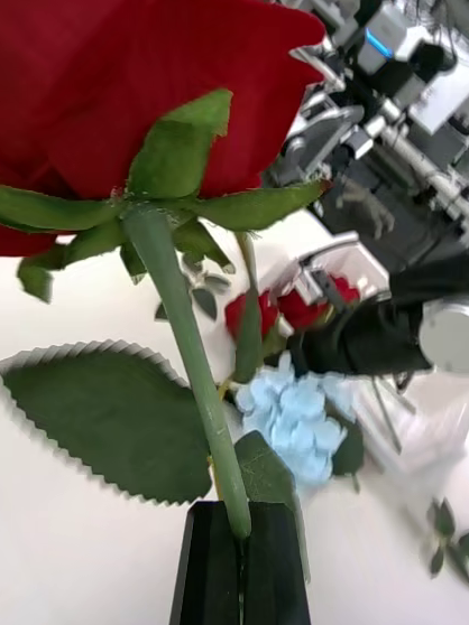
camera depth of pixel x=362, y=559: 52.0 cm
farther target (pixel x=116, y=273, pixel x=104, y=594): pixel x=116, y=273
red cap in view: no
